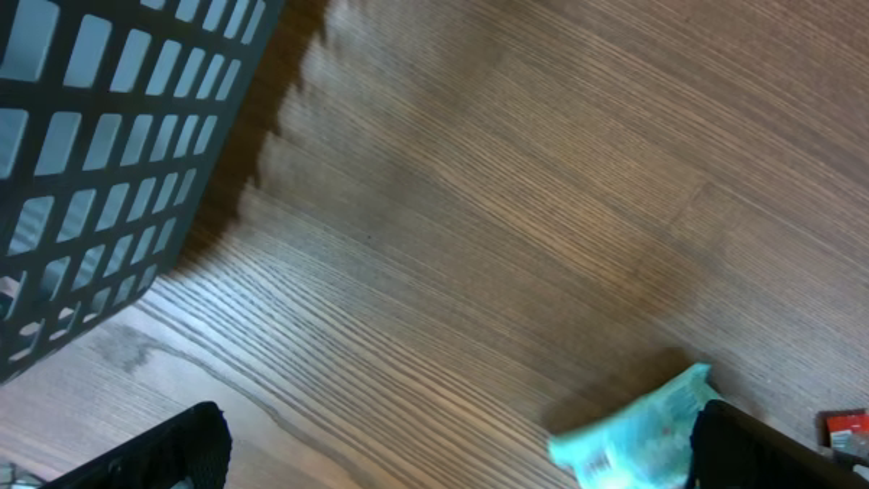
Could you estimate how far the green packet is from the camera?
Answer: 0.348 m
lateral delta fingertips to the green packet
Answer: Right 0.121 m
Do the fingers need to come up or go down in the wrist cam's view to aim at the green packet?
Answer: Down
